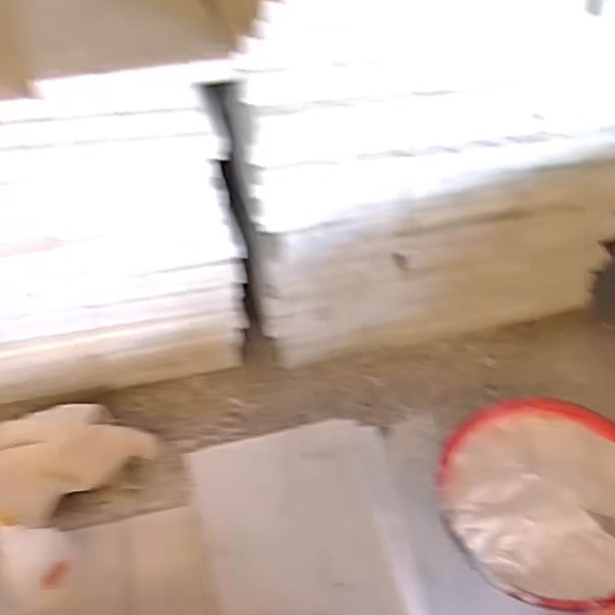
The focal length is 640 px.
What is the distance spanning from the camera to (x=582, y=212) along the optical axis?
1.862 ft

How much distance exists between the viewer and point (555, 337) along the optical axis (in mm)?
605

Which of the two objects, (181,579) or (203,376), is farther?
(203,376)

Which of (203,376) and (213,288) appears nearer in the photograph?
(213,288)

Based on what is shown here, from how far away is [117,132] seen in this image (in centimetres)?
40.9

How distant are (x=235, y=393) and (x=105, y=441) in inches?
4.46

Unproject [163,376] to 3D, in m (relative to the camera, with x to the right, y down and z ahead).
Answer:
(-0.115, 0.065, 0.556)

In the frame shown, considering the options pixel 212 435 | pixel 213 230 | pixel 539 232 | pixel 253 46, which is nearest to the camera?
pixel 253 46

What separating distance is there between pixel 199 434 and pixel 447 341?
24.3 cm

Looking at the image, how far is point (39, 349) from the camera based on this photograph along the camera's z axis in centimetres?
51.0

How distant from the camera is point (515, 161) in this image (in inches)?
19.13

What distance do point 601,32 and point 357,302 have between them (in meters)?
0.26

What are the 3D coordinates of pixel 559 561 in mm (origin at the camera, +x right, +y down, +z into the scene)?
(171, 172, 389)

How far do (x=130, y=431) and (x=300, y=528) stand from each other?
0.19 metres

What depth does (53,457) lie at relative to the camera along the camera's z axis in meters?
0.48

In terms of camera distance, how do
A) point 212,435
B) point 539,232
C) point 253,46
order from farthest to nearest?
point 539,232, point 212,435, point 253,46

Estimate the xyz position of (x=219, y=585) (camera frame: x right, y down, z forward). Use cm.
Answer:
(-5.1, 16.4, 35.8)

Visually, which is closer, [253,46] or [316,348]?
[253,46]

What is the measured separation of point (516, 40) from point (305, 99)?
13.9 cm

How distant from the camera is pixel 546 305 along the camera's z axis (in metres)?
0.59

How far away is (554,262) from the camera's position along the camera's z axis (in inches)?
22.94

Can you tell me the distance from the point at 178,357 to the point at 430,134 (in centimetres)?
25.9

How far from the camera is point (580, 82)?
0.47m
